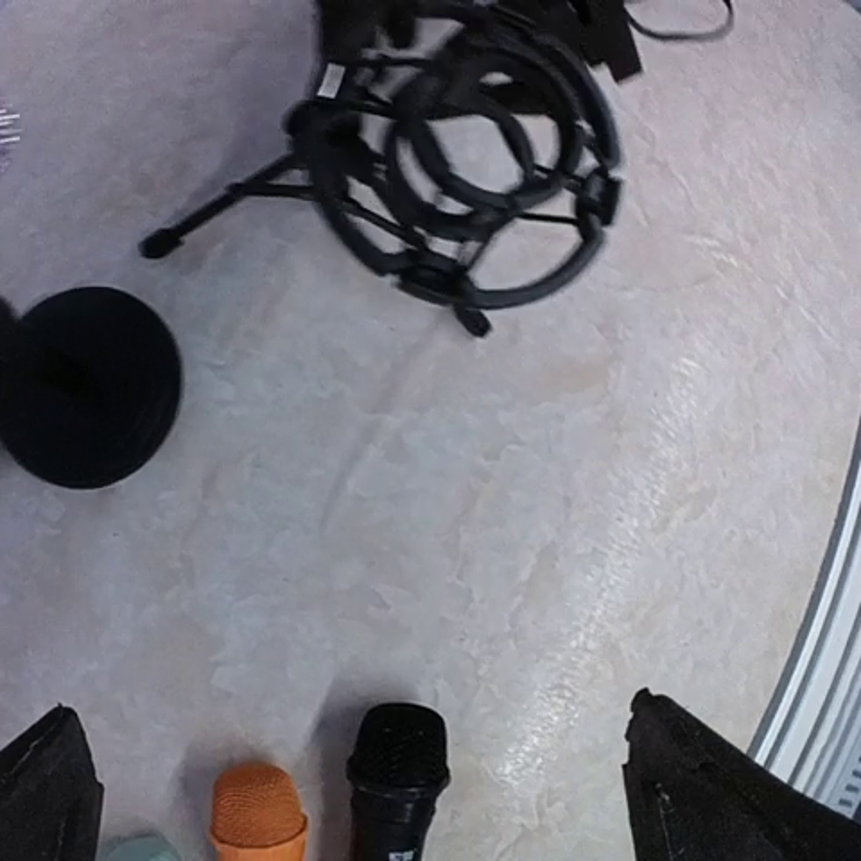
<question>With a forward move of 4 in, do the fingertips end up short of where they'd be level with the orange microphone at [260, 820]?
A. Yes B. No</question>
<answer>B.</answer>
<question>Measured directly from the gripper's fingertips, is the black microphone at [395, 770] more than 10 in away?
A. Yes B. No</question>
<answer>B.</answer>
<question>Imagine someone sliding the orange microphone at [260, 820] over to the black microphone at [395, 770]. Right or left, in the image?
A. right B. left</question>
<answer>A.</answer>
